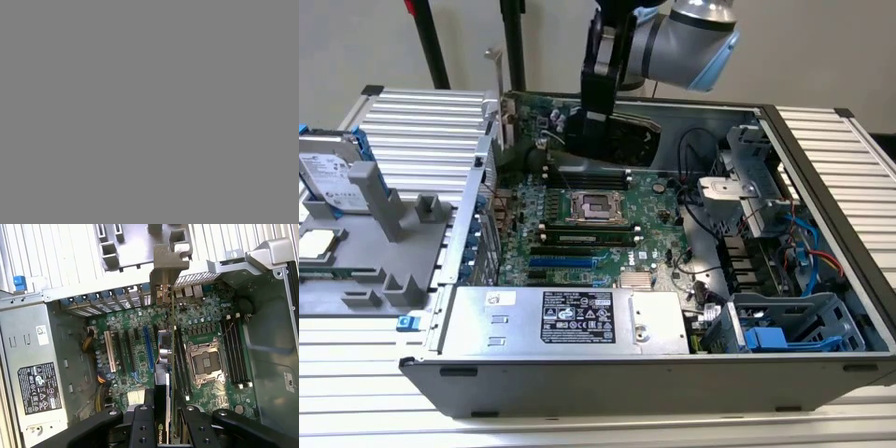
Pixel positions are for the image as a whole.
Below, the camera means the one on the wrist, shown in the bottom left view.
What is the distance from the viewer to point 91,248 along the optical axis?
1.338 feet

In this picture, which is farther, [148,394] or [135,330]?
[135,330]

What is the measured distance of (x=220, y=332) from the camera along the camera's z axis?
1.299 feet

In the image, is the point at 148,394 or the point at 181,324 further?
the point at 181,324

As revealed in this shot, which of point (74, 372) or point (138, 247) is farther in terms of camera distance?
point (138, 247)

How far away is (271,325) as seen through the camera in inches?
11.95

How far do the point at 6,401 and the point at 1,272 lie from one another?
31.3 centimetres

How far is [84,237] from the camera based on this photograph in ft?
1.336

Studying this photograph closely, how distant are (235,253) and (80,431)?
28.6 cm

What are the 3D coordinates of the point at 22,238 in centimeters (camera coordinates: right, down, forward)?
(-28.5, -22.3, 41.0)

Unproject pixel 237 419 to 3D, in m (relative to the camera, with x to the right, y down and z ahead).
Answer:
(0.049, 0.046, 0.102)

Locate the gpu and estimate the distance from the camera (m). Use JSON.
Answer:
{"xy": [171, 359], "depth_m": 0.154}

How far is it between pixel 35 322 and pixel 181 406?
22.4 centimetres

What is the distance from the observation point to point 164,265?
0.413ft

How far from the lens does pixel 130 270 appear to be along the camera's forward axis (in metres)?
0.409

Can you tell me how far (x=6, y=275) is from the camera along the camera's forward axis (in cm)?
40.8

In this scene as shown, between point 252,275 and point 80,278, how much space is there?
1.115ft

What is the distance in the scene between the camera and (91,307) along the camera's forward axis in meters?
0.306
